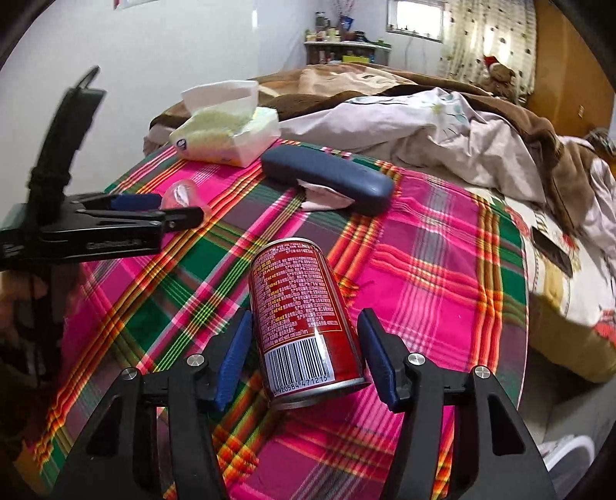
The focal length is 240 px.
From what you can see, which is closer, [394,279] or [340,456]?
[340,456]

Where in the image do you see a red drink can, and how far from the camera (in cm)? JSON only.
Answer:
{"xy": [304, 312], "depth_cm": 10.5}

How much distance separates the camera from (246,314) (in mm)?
110

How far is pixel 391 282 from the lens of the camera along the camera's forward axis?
0.543 feet

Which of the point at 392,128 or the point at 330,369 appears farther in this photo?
the point at 392,128

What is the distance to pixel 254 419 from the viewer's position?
0.113 meters

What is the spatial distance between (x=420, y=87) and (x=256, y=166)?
0.543 metres

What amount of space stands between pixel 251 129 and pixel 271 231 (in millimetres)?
146

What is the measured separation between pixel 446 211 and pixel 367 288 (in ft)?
0.437

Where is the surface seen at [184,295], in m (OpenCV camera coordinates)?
(-0.091, 0.031, 0.168)

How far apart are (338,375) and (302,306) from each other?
0.035 meters

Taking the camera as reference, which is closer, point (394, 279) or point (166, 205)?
point (394, 279)

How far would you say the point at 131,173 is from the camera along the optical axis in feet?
1.016

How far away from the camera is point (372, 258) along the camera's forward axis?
0.592 ft

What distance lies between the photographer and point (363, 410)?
4.45 inches

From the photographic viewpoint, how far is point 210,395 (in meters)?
0.063

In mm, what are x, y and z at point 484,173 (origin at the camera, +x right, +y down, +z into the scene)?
(438, -197, 419)

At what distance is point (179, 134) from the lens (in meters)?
0.273
